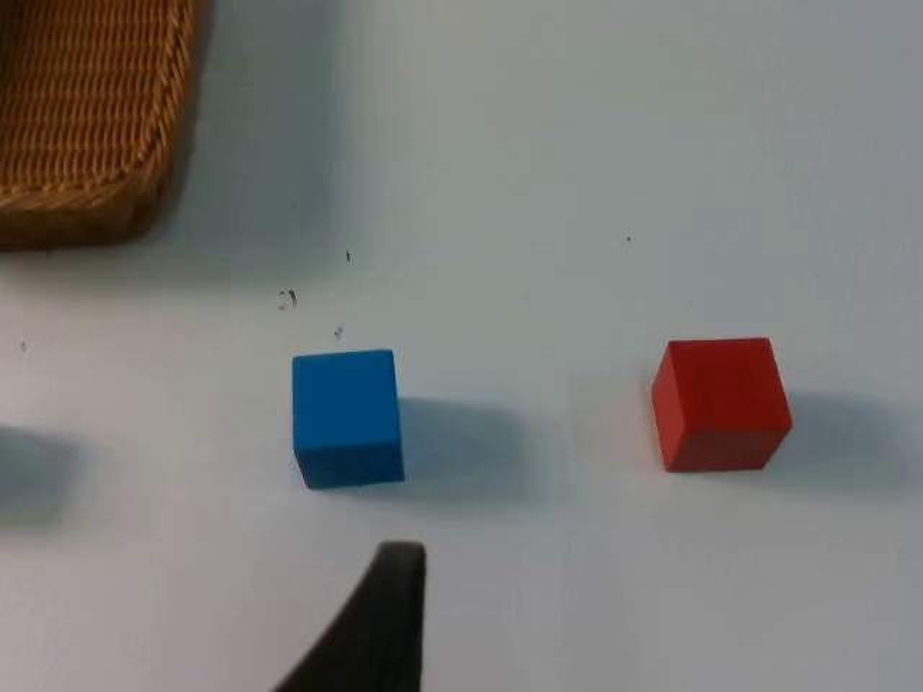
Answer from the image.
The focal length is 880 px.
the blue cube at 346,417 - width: 4.9 centimeters
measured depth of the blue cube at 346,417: 41.0 centimeters
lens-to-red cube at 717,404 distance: 41.1 centimeters
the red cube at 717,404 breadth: 6.9 centimeters
